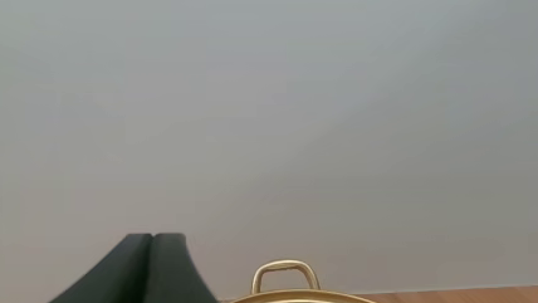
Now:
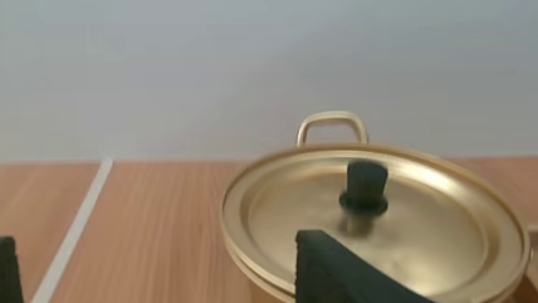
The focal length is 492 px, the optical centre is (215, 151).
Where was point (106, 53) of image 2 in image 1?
[71, 199]
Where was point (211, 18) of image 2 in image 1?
[172, 168]
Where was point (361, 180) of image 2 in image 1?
out of view
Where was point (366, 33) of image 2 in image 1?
[313, 180]
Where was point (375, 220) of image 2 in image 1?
out of view
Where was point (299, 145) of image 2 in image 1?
[254, 292]
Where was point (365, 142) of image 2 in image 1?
[316, 288]
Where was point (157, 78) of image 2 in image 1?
[120, 223]
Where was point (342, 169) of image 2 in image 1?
out of view
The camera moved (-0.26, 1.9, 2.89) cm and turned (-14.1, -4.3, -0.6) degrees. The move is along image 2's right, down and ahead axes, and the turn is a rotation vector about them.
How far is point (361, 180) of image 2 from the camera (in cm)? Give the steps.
Match in image 1: out of view, so can't triangulate
Estimated depth ≈ 27.0 cm
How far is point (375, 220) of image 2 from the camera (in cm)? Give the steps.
Match in image 1: out of view, so can't triangulate
Estimated depth ≈ 27.1 cm
